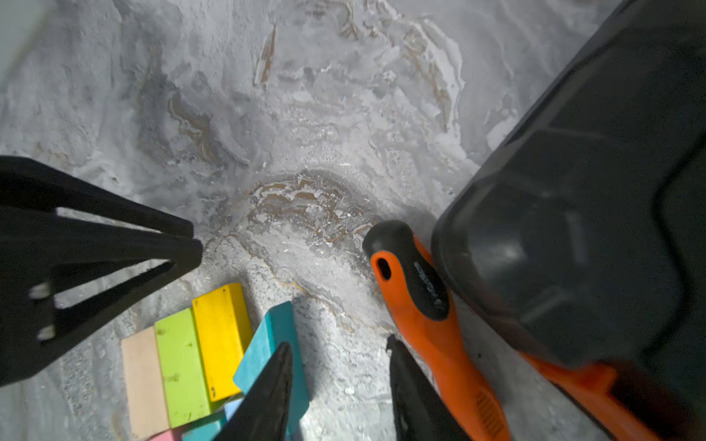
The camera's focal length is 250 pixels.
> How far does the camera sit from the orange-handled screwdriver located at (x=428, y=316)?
113 mm.
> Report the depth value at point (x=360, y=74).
176 mm.
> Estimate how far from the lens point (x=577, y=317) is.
66 mm.
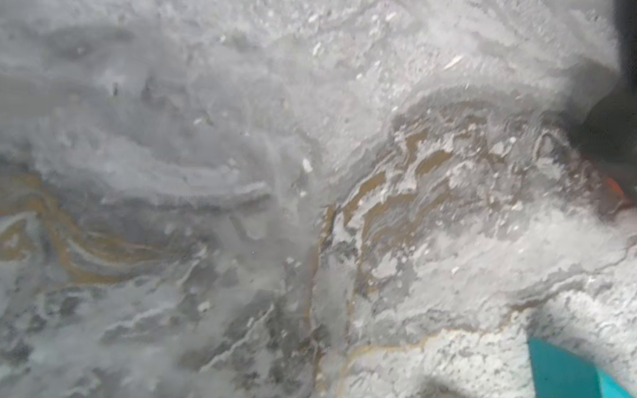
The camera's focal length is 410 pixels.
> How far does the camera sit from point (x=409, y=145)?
126 mm.
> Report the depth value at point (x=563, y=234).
136 mm.
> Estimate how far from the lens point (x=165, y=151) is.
113 mm.
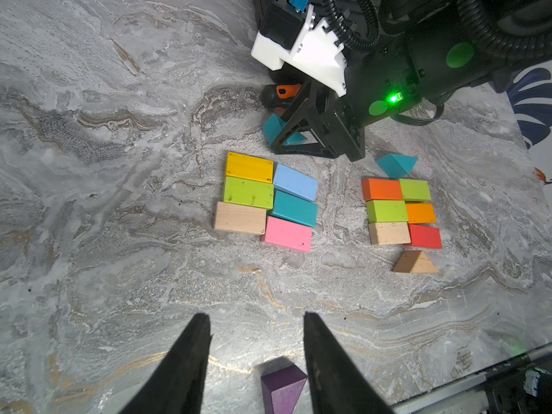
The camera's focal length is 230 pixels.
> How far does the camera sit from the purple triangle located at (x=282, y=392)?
235 mm.
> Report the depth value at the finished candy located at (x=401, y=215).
358 mm.
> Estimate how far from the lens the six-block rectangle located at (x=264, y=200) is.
281 mm.
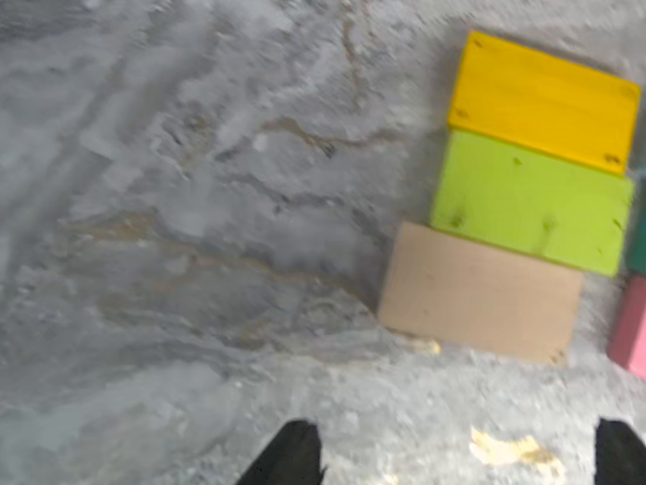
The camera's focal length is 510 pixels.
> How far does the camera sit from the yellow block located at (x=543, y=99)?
143 mm.
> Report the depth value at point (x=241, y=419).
176 mm.
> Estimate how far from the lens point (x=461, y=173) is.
147 mm.
